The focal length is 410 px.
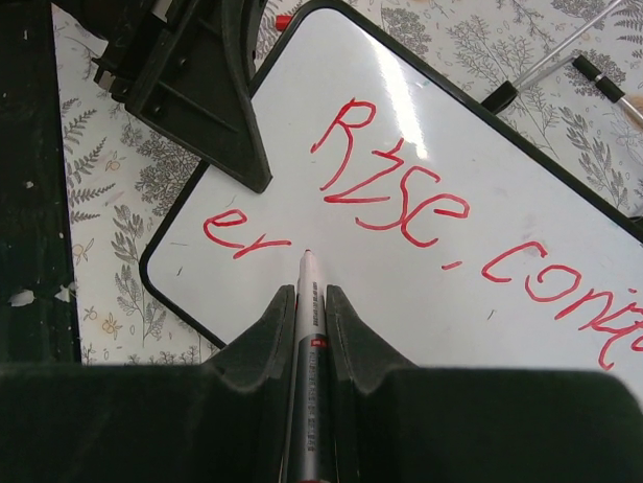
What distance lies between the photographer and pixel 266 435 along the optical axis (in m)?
0.062

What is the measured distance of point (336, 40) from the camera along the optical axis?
0.222 m

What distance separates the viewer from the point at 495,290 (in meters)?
0.230

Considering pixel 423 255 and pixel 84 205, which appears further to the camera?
pixel 84 205

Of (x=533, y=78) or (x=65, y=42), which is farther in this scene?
(x=533, y=78)

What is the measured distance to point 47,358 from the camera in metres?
0.280

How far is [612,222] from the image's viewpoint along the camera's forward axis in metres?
0.216

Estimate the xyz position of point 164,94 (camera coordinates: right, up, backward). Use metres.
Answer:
(-0.086, 0.080, -0.222)

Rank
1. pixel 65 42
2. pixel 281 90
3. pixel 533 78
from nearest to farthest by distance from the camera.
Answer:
pixel 281 90, pixel 65 42, pixel 533 78

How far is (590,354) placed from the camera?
0.738 feet

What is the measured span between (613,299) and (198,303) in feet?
0.789

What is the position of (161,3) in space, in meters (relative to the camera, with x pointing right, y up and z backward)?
(-0.081, 0.120, -0.205)

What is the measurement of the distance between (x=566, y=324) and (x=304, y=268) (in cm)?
15.9

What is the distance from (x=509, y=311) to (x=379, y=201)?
0.312 ft

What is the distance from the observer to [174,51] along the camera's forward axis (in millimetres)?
210

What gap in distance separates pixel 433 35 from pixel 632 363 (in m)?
0.326

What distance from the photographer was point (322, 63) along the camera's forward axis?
0.225 m

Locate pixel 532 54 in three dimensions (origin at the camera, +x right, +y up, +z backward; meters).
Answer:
(0.209, 0.184, -0.403)

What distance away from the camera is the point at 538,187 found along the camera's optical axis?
0.719 ft

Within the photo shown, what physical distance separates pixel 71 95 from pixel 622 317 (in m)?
0.426

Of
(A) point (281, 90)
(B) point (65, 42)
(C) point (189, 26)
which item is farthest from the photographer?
(B) point (65, 42)

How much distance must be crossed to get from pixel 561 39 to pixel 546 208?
29.5 cm

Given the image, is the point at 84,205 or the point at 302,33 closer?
the point at 302,33
